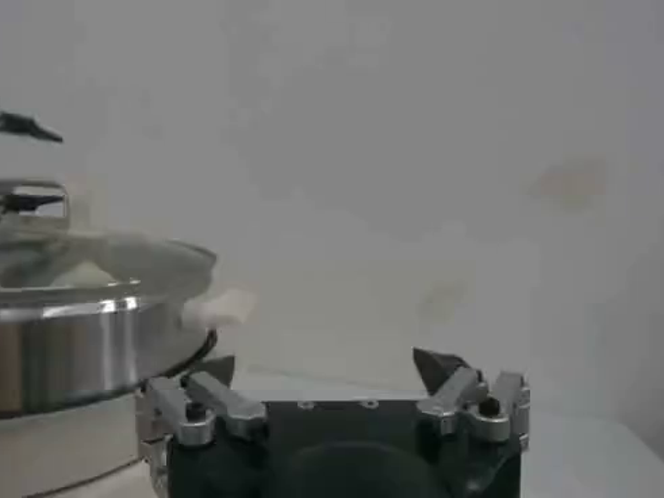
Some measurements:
I need to know: is the spot at (2, 223) over 74 cm from the camera?
1: No
2: Yes
1

Determine whether the steamer at (7, 352) or the spot at (137, 306) is closer to the camera.
1: the steamer at (7, 352)
2: the spot at (137, 306)
1

Taking depth into account, what's the distance between the spot at (317, 301) and the spot at (137, 306)?
1: 65.4 cm
2: 41.1 cm
2

the depth at the spot at (317, 301)?
1: 30.3 cm
2: 66.9 cm
3: 20.4 cm
4: 45.1 cm
2

What depth would a depth sensor at the camera report for the spot at (605, 94)?
1: 58.8 cm
2: 95.6 cm
1

What distance separates the spot at (356, 79) from the camera?
1: 37.9 cm
2: 62.2 cm
2

how far away is the spot at (411, 50) from the camera in this shot
1: 119.7 cm
2: 60.8 cm
2

The steamer at (7, 352) and the spot at (411, 50): distance?
1: 57.6 cm
2: 112.4 cm
1

